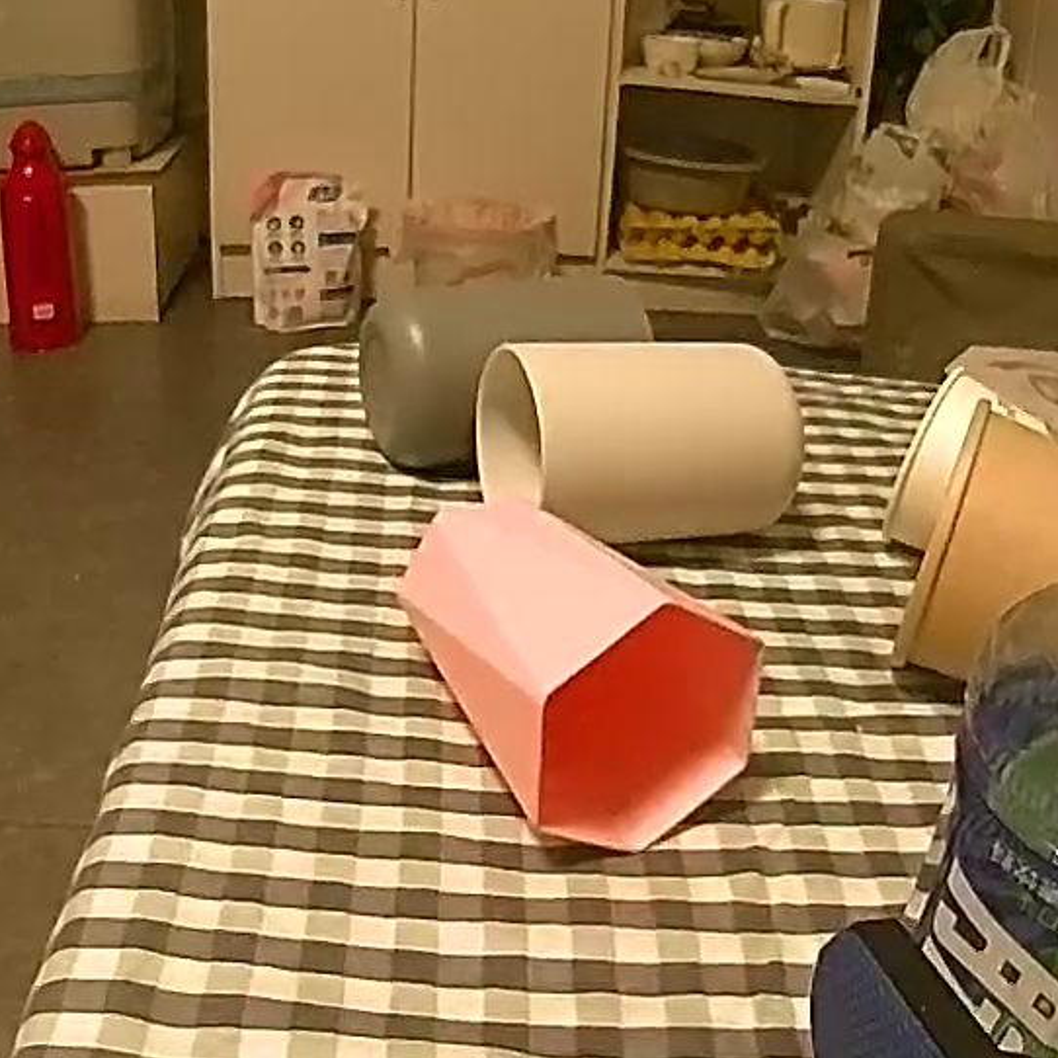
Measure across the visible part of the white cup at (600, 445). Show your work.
Actual size ≈ 11.4 cm
Opposite edges: (479, 445), (803, 445)
Apparent size = 803 - 479 = 324 px
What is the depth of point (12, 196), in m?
1.79
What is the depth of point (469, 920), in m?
0.26
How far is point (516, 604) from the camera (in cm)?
28.1
